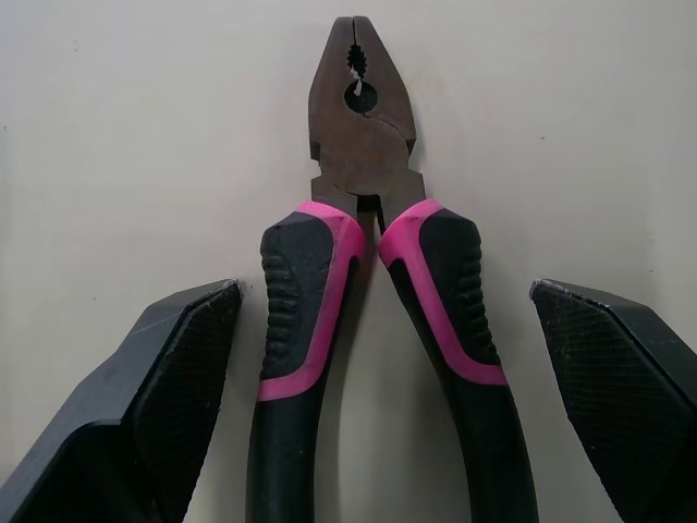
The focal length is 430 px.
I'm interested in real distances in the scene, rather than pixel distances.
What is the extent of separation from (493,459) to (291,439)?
0.125ft

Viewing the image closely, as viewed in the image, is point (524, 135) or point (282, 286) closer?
point (282, 286)

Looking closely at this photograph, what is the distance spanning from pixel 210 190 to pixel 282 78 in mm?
38

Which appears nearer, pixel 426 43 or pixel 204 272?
pixel 204 272

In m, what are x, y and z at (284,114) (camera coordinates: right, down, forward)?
(-0.017, -0.039, 0.115)

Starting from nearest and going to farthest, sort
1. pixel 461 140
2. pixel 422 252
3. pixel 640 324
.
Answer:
pixel 640 324 < pixel 422 252 < pixel 461 140

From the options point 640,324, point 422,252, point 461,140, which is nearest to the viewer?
point 640,324

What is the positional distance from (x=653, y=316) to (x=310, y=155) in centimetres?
8.1

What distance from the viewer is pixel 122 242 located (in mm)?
103

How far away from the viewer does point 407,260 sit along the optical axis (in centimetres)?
8.9

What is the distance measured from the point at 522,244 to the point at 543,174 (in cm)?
2.3

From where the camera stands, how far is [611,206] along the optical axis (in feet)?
0.385

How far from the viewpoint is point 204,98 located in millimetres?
116

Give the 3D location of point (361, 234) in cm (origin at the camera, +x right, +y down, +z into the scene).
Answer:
(0.3, -0.5, 9.5)

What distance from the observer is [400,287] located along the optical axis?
3.66 inches

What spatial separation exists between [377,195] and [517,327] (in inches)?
1.84

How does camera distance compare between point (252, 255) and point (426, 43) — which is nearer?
point (252, 255)

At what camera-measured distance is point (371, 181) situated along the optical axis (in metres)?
0.102

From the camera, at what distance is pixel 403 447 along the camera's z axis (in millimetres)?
95

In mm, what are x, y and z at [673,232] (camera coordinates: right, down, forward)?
(89, -7, 116)

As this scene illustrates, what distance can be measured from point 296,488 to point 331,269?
41 mm

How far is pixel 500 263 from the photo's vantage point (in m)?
0.109

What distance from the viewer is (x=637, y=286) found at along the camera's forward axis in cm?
11.0
